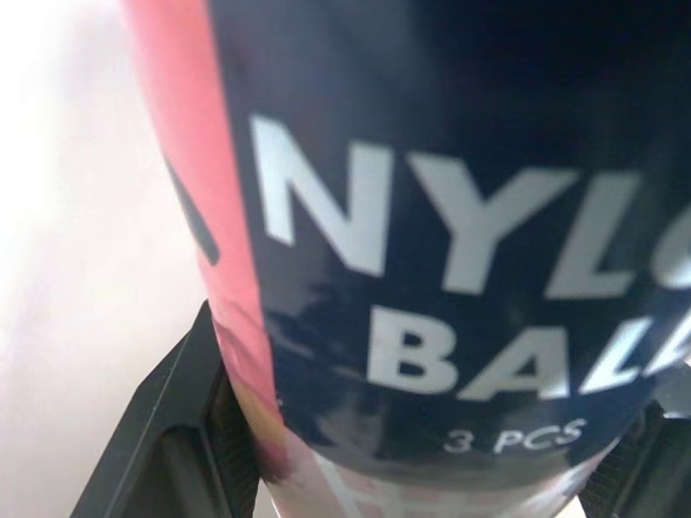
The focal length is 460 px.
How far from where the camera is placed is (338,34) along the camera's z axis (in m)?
0.039

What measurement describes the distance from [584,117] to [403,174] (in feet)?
0.053

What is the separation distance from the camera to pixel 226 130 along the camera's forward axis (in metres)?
0.047

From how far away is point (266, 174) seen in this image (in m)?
0.048

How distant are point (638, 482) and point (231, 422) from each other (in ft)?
0.184

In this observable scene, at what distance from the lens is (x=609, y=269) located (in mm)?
46

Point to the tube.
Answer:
(452, 280)

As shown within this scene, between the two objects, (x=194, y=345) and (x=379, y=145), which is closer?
(x=379, y=145)

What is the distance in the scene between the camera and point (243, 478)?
0.067 metres

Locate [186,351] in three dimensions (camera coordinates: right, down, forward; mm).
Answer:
(-22, 13, 65)

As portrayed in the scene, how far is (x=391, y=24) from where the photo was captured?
0.123ft

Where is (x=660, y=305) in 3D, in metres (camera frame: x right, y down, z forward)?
(0.034, 0.005, 0.049)

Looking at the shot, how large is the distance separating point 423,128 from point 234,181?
2.1 cm

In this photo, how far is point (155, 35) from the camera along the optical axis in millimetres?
45

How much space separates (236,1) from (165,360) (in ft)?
0.152

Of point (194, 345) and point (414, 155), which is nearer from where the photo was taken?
point (414, 155)

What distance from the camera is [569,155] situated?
0.131 feet

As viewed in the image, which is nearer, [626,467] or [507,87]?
[507,87]
